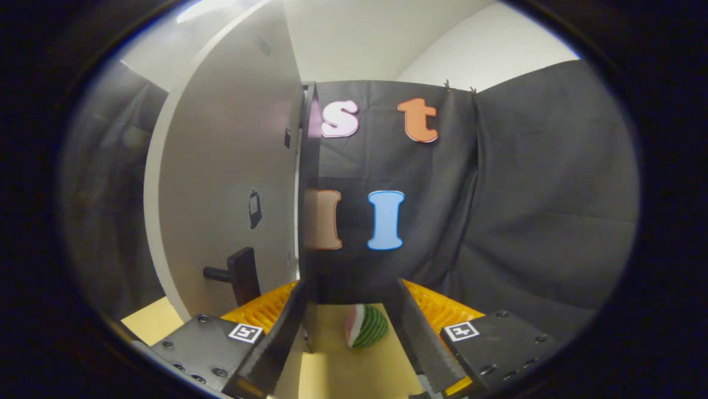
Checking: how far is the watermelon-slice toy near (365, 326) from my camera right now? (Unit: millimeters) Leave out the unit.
543
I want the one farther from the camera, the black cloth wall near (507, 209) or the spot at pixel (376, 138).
spot at pixel (376, 138)
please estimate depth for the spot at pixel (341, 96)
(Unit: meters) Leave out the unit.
0.762
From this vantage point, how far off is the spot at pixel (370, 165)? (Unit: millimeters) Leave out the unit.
768
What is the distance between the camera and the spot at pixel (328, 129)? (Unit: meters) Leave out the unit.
0.770
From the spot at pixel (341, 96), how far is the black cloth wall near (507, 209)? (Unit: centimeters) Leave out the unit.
84.2
